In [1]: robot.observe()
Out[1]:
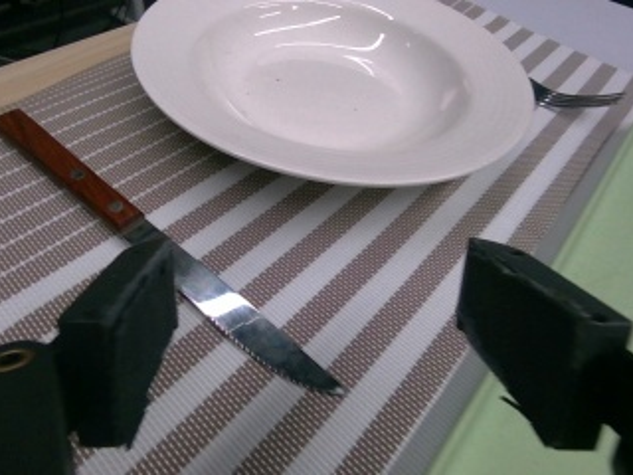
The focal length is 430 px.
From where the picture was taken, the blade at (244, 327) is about 16.0 cm away.
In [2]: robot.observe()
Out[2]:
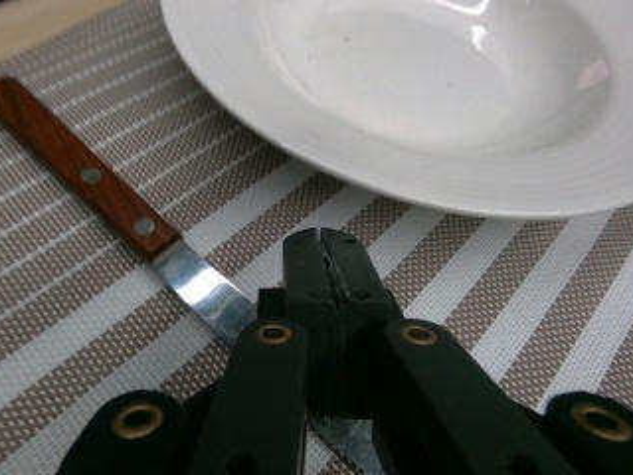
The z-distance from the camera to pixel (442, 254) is 15.4 cm.
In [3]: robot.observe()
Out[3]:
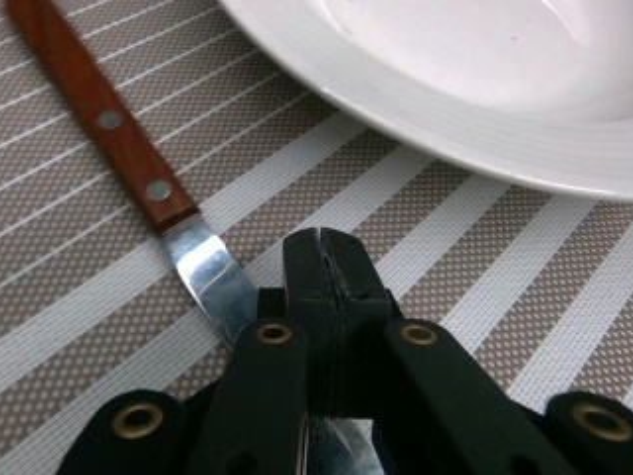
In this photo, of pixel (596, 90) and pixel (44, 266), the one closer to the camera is pixel (44, 266).
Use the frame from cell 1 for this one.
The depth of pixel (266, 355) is 15.5 cm.
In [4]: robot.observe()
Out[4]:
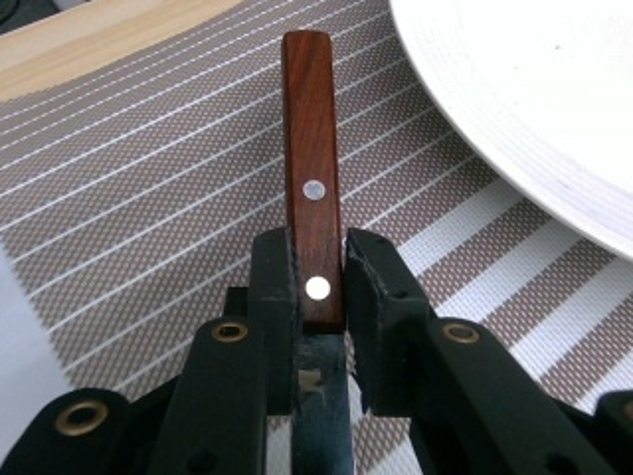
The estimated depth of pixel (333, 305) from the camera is 9.4 cm.
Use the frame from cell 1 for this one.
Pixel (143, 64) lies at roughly 19.6 cm from the camera.
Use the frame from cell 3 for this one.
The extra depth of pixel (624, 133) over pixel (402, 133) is 2.5 cm.
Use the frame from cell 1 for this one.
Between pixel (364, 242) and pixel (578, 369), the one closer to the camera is pixel (578, 369).
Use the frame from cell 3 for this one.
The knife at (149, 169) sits 11.3 cm from the camera.
